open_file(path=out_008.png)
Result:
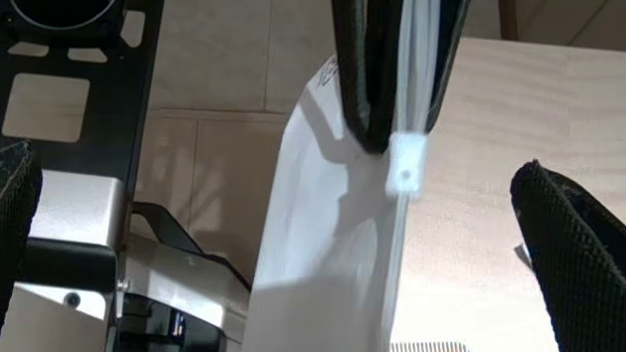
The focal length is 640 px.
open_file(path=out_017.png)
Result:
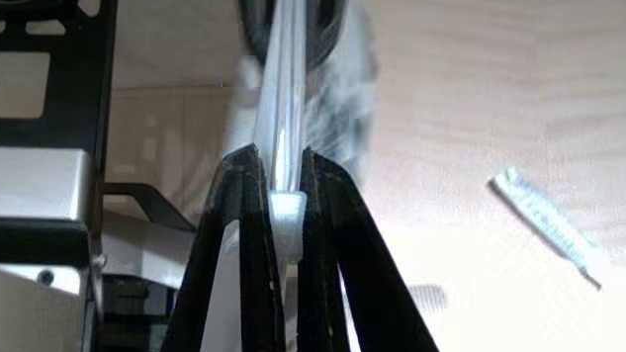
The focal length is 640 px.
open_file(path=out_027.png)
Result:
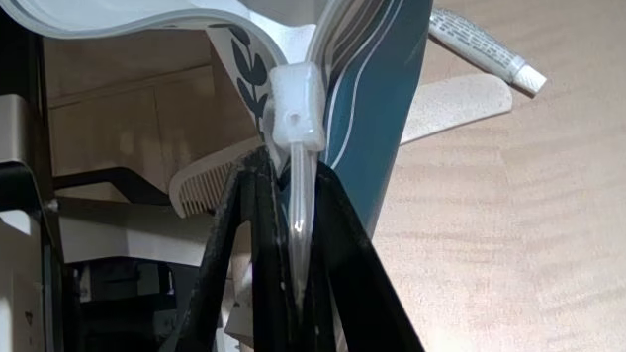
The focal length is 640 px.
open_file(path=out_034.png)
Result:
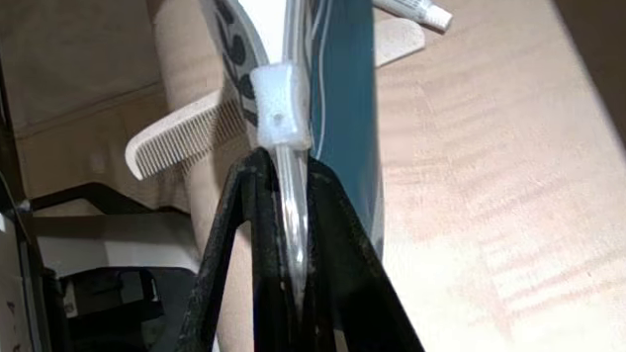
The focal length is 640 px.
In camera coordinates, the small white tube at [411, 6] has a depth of 33.6 cm.
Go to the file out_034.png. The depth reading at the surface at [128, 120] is 122.4 cm.
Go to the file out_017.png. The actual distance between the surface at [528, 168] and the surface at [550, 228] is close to 3.5 cm.
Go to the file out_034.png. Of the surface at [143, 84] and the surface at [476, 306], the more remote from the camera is the surface at [143, 84].
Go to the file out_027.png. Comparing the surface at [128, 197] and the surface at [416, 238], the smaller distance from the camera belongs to the surface at [416, 238].
